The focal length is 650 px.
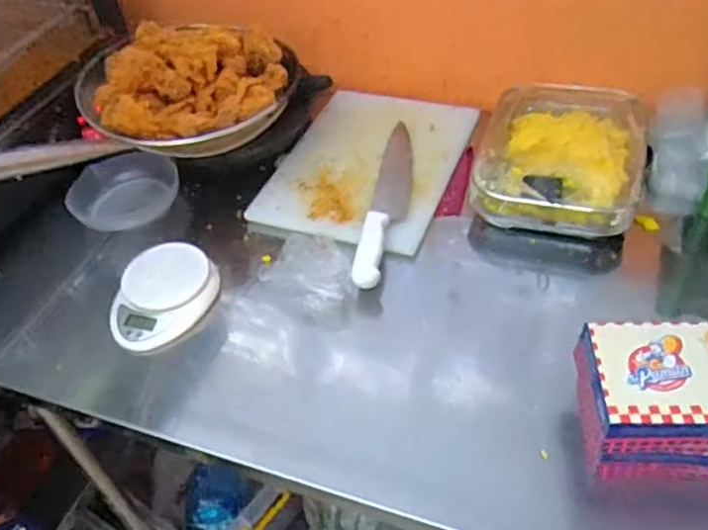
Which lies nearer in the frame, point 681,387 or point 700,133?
point 681,387

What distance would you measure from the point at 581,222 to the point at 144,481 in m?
0.90

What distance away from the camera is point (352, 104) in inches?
42.18

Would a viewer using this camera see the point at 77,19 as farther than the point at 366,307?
Yes

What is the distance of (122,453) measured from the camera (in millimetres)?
1184

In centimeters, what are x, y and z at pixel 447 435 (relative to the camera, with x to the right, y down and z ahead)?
(21.9, 40.3, 151.9)

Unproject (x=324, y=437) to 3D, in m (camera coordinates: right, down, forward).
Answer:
(-0.077, 0.448, 1.672)

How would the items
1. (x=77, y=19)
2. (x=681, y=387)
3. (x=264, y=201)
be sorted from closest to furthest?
(x=681, y=387) → (x=264, y=201) → (x=77, y=19)

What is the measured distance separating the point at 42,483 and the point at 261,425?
0.69 meters

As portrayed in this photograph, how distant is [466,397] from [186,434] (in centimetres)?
72.2

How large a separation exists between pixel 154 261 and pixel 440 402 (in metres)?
0.89

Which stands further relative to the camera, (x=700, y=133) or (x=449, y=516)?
(x=449, y=516)

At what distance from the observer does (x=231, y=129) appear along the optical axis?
2.772 ft

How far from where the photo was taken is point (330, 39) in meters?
1.09

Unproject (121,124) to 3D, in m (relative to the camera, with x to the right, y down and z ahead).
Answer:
(-0.301, -0.182, 0.838)

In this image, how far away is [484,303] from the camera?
4.481 ft

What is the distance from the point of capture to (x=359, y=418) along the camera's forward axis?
163.5 centimetres

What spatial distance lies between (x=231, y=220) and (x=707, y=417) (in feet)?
2.29

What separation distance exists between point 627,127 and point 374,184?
363 millimetres

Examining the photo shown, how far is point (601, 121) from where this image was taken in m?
0.94

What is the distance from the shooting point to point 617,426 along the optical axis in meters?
0.54

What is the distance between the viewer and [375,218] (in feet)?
2.77

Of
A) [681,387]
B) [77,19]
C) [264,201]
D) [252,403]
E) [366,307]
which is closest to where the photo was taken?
[681,387]
